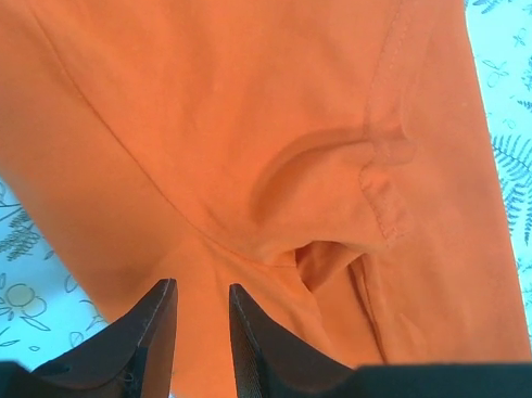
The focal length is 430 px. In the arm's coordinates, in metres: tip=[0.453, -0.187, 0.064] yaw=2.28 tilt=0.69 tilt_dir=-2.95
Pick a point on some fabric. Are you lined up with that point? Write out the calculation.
Fabric: at (275, 135)
Spot straight below the gripper: (163, 253)
Gap right in the picture ≈ 0.054 m
Gap up in the picture ≈ 0.051 m
Picture right, in the arm's axes = (cos(yaw), sin(yaw)) = (cos(2.28), sin(2.28)) = (-0.651, 0.759)
Picture up, in the arm's axes = (-sin(yaw), cos(yaw)) = (-0.759, -0.651)
Move = gap right × picture right + gap up × picture up = 0.054 × (-0.651, 0.759) + 0.051 × (-0.759, -0.651) = (-0.074, 0.008) m
New position = tip + move = (0.453, -0.187) + (-0.074, 0.008) = (0.379, -0.179) m
Length of the move = √((-0.074)² + 0.008²) = 0.074 m
Lined up (within 0.02 m)? 0.074 ≥ 0.02, so no
